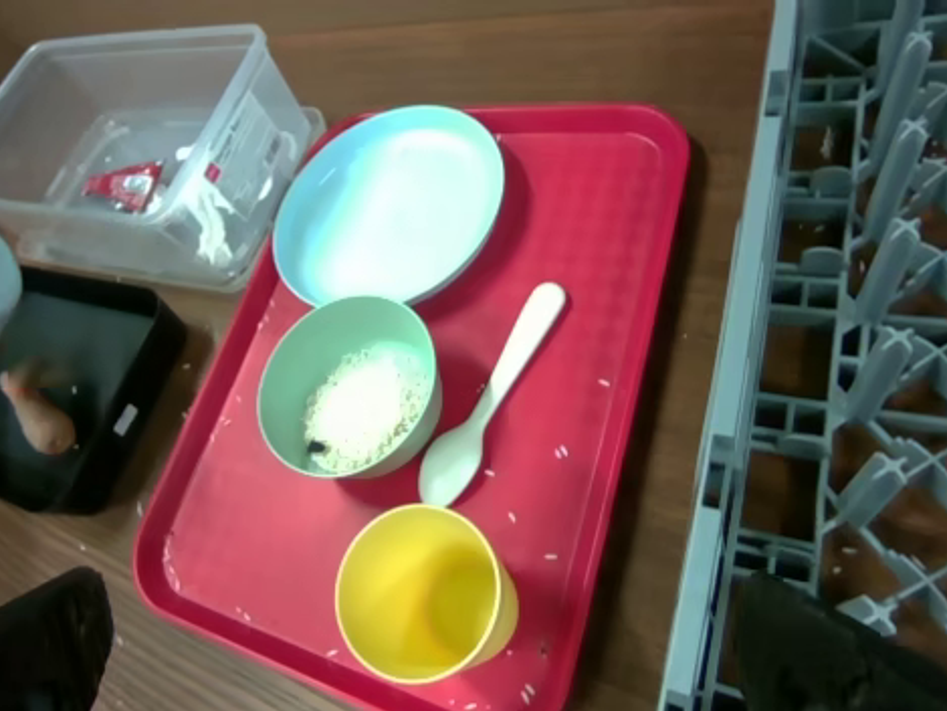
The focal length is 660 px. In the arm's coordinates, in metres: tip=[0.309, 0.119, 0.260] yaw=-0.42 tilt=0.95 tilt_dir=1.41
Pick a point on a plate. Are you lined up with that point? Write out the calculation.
Plate: at (390, 205)
Spot straight below the gripper: (607, 669)
Offset right in the picture ~ -0.122 m
Offset up in the picture ~ 0.322 m
Picture right, in the arm's axes = (cos(yaw), sin(yaw)) = (cos(-0.42), sin(-0.42)) = (0.913, -0.408)
Picture up, in the arm's axes = (-sin(yaw), cos(yaw)) = (0.408, 0.913)
Move = offset right * picture right + offset up * picture up = -0.122 * (0.913, -0.408) + 0.322 * (0.408, 0.913) = (0.020, 0.344) m
Target = tip + move = (0.309, 0.119) + (0.020, 0.344) = (0.329, 0.463) m
Distance to move = sqrt(0.020**2 + 0.344**2) = 0.345 m
Lined up (within 0.02 m)? 0.345 >= 0.02, so no
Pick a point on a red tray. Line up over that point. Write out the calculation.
Red tray: at (251, 526)
Spot straight below the gripper: (607, 669)
Offset right in the picture ~ -0.217 m
Offset up in the picture ~ 0.087 m
Picture right, in the arm's axes = (cos(yaw), sin(yaw)) = (cos(-0.42), sin(-0.42)) = (0.913, -0.408)
Picture up, in the arm's axes = (-sin(yaw), cos(yaw)) = (0.408, 0.913)
Move = offset right * picture right + offset up * picture up = -0.217 * (0.913, -0.408) + 0.087 * (0.408, 0.913) = (-0.163, 0.168) m
Target = tip + move = (0.309, 0.119) + (-0.163, 0.168) = (0.146, 0.287) m
Distance to move = sqrt((-0.163)**2 + 0.168**2) = 0.234 m
Lined up before the move (within 0.02 m)? 0.234 >= 0.02, so no
